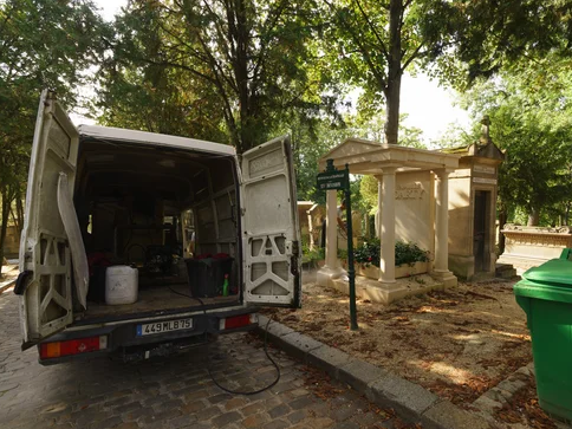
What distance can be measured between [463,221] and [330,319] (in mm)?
5265

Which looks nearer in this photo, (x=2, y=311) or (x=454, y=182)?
(x=2, y=311)

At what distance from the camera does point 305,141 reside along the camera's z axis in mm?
29330

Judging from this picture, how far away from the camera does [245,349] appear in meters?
4.46

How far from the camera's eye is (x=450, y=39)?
621cm

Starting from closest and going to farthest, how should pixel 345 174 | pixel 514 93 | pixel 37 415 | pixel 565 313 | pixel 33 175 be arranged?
pixel 565 313 → pixel 33 175 → pixel 37 415 → pixel 345 174 → pixel 514 93

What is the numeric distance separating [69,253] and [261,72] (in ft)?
20.0

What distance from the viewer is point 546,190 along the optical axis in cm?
1170

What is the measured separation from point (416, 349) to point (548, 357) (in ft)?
6.49

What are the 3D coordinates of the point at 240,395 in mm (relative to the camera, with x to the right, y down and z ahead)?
(-462, 1877, 3227)

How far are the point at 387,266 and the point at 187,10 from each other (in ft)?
22.2

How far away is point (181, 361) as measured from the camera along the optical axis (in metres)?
4.12

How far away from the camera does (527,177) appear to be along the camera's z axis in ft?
38.8

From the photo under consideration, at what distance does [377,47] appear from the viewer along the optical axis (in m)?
8.76

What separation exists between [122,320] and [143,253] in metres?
4.35

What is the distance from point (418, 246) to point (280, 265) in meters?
5.59

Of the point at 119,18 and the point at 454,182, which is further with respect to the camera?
the point at 454,182

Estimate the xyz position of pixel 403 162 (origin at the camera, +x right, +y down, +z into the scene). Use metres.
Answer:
(2.37, -1.04, 6.10)

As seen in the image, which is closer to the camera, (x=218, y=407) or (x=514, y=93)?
(x=218, y=407)

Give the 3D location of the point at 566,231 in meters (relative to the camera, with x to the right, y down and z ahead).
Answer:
(8.75, 0.52, 9.06)

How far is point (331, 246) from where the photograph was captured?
24.5 feet

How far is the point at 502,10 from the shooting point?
4965 millimetres

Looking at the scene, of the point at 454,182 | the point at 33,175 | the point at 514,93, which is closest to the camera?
the point at 33,175
